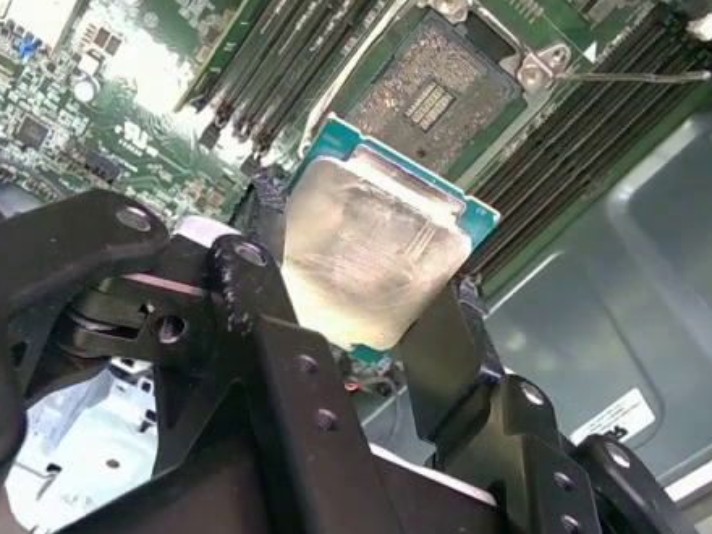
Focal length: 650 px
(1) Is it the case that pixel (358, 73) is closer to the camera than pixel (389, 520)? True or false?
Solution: False
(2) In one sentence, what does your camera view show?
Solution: A black robotic gripper holds a computer processor near an open socket on a green motherboard.
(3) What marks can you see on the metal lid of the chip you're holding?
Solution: Fine scratches and scuffs
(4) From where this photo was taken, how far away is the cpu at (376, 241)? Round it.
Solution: 14cm
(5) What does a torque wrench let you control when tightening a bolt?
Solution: How much turning force is applied
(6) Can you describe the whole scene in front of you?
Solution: My black gripper is holding a square processor with a shiny metal lid above a green circuit board. Behind it is an open socket with a metal frame and lever, with long dark memory slots on both sides. A smooth grey metal panel is visible on the right.
